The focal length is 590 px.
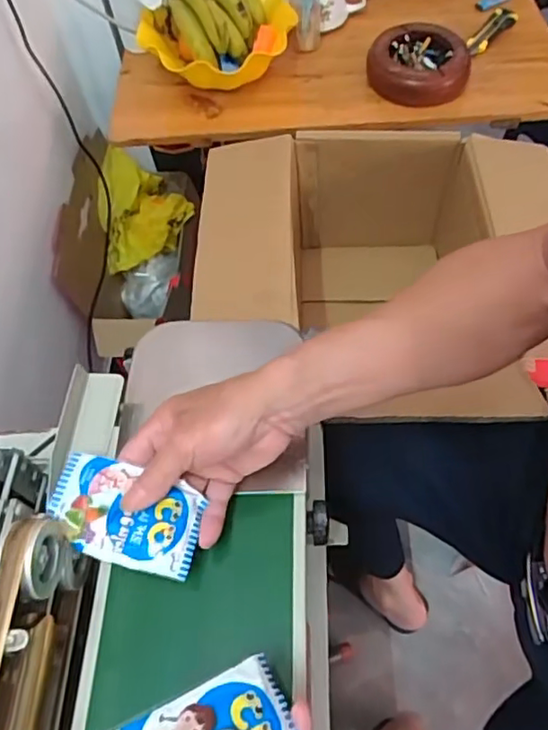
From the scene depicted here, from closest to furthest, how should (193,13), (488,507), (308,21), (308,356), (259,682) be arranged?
(259,682) → (308,356) → (488,507) → (193,13) → (308,21)

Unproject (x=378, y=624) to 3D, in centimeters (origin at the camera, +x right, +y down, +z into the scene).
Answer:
(18.0, 43.5, 100.5)

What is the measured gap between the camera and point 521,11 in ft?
3.398

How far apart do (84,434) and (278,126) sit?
2.102 ft

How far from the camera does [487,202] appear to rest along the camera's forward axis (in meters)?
0.958

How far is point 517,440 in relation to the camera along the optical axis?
1.998 ft

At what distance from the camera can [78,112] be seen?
3.587ft

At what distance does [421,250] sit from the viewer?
1.037 metres

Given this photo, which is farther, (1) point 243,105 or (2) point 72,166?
(2) point 72,166

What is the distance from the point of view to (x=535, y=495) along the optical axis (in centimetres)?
60.6

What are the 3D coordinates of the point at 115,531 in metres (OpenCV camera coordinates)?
(-0.108, 0.114, 0.430)

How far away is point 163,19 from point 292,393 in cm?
79.9

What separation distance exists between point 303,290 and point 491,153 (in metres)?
0.378

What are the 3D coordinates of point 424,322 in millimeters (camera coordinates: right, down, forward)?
(111, -31, 422)

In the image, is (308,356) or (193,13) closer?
(308,356)

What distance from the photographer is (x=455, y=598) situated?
40.39 inches

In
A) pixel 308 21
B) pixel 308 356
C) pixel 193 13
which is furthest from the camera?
pixel 308 21

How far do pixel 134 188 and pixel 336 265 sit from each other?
0.451 meters

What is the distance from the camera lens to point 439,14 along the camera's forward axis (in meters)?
1.153

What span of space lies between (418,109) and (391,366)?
0.662m

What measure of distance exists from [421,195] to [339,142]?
17.1 cm

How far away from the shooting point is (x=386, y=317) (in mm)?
420
